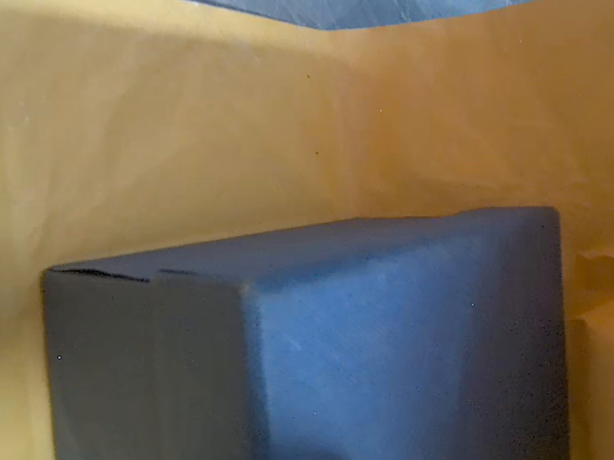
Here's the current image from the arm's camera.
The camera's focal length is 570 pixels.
<question>What's the depth of point (x=575, y=207) in this frame?
A) 0.18 meters
B) 0.31 meters</question>
<answer>A</answer>
<question>Straight-line distance, point (x=332, y=321) to point (x=236, y=167)?
A) 0.05 meters
B) 0.09 meters
C) 0.02 meters</question>
<answer>B</answer>
<question>Checking: how far is point (x=18, y=254) from my camera right now?
A) 0.19 meters
B) 0.13 meters
C) 0.08 meters</question>
<answer>B</answer>
<question>How far off is point (x=83, y=223) from whoever took this picture?
A) 0.04 meters
B) 0.14 meters
C) 0.07 meters
D) 0.27 meters</question>
<answer>B</answer>
<question>Would you say point (x=282, y=207) lies more than 0.43 meters from where the camera is?
A) Yes
B) No</question>
<answer>B</answer>
<question>Check whether point (x=236, y=167) lies at a greater depth than point (x=304, y=409).
A) Yes
B) No</question>
<answer>A</answer>
<question>Is point (x=332, y=321) more than 0.22 meters from where the picture was taken?
A) No
B) Yes</question>
<answer>A</answer>
